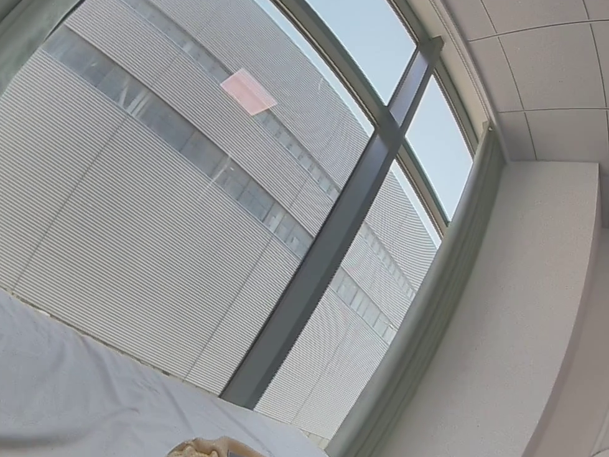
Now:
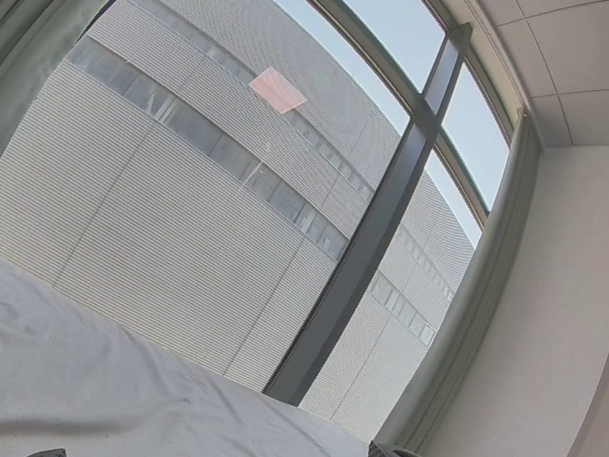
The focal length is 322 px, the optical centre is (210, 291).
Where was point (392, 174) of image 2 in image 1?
[355, 178]
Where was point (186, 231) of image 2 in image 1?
[150, 232]
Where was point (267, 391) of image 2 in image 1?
[225, 392]
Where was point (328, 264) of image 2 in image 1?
[293, 262]
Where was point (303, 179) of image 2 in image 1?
[269, 181]
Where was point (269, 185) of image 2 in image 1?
[239, 183]
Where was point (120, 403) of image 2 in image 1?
[70, 413]
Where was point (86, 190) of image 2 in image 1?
[50, 189]
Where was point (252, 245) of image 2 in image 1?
[216, 246]
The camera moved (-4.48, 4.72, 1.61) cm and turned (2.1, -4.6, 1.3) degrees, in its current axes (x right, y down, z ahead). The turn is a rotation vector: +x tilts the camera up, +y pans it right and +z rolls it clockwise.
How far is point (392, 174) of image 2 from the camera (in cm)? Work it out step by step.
Same point in image 1: (355, 178)
Lens distortion: too large to triangulate
Depth ≈ 141.7 cm
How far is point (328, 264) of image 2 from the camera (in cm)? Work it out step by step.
Same point in image 1: (293, 262)
Lens distortion: small
With the camera's turn undone = (293, 262) rotated by (-2.1, 4.6, -1.3) degrees = (320, 271)
Disparity in x = 320 - 328 = -8 px, too small to triangulate
Depth ≈ 142.7 cm
